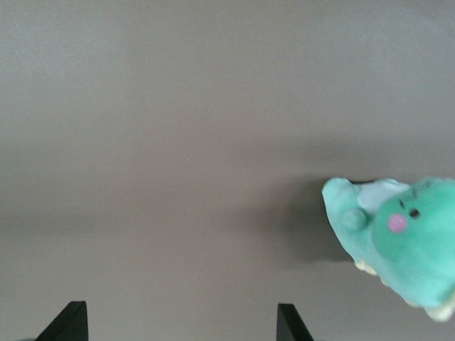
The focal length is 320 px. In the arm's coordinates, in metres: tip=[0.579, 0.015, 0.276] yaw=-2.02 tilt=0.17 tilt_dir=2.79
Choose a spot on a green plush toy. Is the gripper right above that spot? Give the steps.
Green plush toy: pixel (405, 243)
Going straight down, the gripper lands at: (192, 180)
Error right in the picture: about 0.193 m
Error up in the picture: about -0.023 m
Picture right, in the arm's axes = (cos(yaw), sin(yaw)) = (cos(-2.02), sin(-2.02)) = (-0.434, -0.901)
Picture up, in the arm's axes = (-sin(yaw), cos(yaw)) = (0.901, -0.434)
Move = error right * picture right + error up * picture up = 0.193 * (-0.434, -0.901) + (-0.023) * (0.901, -0.434) = (-0.104, -0.164) m
New position = tip + move = (0.579, 0.015) + (-0.104, -0.164) = (0.475, -0.149) m
Length of the move = sqrt((-0.104)^2 + (-0.164)^2) = 0.194 m
Lined up (within 0.02 m)? 0.194 >= 0.02, so no
